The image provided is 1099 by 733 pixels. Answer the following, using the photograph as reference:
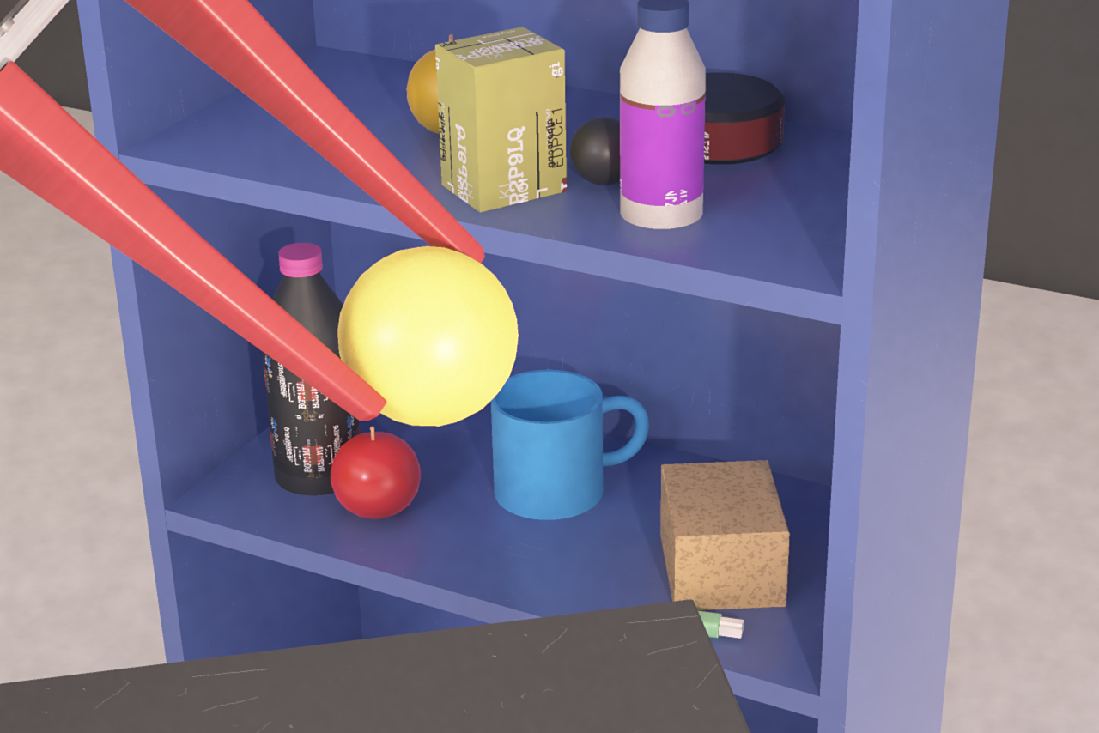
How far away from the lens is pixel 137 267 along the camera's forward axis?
1.363m

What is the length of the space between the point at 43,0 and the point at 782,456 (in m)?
1.086

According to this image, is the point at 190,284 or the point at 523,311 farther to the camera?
the point at 523,311

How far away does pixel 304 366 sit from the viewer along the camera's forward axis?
0.451 m

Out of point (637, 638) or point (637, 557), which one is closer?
point (637, 638)

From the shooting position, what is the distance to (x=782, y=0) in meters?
1.313

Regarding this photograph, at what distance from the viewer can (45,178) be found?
432mm

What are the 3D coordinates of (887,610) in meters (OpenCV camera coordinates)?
(0.218, 0.158, 1.281)

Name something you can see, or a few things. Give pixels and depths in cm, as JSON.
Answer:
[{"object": "ball", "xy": [429, 335], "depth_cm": 45.2}]

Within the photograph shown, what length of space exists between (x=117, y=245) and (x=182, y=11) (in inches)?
2.27

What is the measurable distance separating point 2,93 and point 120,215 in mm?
35

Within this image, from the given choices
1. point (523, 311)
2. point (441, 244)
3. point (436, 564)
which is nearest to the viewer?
point (441, 244)

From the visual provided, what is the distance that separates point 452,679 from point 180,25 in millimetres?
457

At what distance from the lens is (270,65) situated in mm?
459

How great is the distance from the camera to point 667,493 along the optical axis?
52.98 inches

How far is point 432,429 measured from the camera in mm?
1547

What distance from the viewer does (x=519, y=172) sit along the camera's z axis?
1.225 meters

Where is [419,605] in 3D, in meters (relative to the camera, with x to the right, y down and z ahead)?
(-0.112, 0.206, 1.715)
